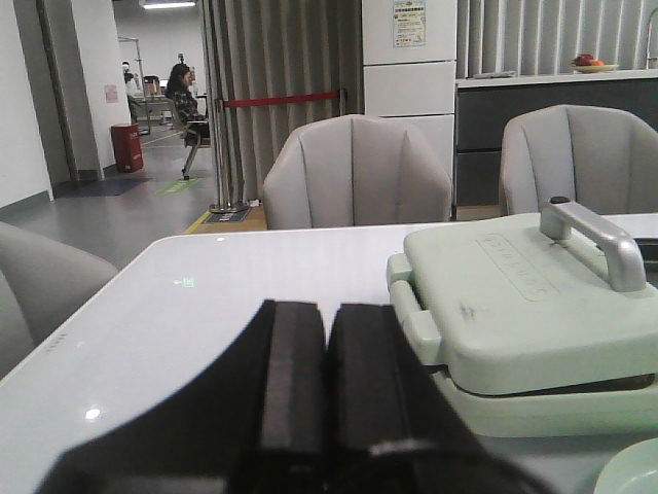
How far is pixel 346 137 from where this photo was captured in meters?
1.41

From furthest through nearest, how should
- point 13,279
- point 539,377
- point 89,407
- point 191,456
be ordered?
point 13,279, point 89,407, point 539,377, point 191,456

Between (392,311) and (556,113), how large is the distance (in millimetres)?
1460

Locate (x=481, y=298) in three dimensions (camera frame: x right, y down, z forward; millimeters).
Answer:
(120, 59, 399)

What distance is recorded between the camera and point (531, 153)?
53.07 inches

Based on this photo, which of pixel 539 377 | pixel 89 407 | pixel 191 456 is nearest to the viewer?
pixel 191 456

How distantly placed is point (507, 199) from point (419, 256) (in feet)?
2.82

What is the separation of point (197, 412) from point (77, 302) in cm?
76.0

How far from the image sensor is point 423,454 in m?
0.07

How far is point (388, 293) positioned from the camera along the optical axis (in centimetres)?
66.2

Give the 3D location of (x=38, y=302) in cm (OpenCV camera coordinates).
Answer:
(-41.1, 11.0, 71.7)

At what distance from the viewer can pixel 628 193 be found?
4.409 feet

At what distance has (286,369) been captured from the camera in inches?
3.51

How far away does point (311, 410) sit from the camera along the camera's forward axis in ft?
0.26

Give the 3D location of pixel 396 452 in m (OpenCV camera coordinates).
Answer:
(0.009, 0.031, 0.069)

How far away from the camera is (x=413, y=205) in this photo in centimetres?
133.8

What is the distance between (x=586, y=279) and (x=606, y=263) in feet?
0.09

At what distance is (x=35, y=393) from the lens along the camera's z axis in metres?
0.49

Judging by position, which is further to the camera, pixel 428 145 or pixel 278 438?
pixel 428 145

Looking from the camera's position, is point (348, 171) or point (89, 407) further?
point (348, 171)

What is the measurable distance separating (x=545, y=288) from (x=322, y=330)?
1.108 ft

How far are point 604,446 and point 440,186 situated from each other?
3.122ft

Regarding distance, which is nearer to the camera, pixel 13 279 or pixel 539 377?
pixel 539 377
